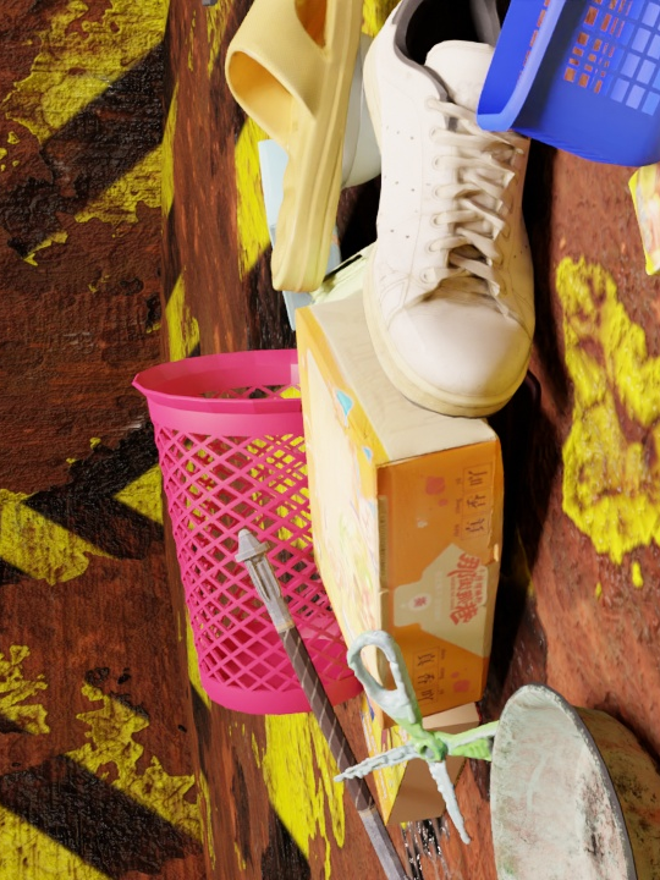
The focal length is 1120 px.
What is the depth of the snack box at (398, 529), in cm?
62.3
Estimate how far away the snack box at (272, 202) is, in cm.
88.3
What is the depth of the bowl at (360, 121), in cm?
76.8
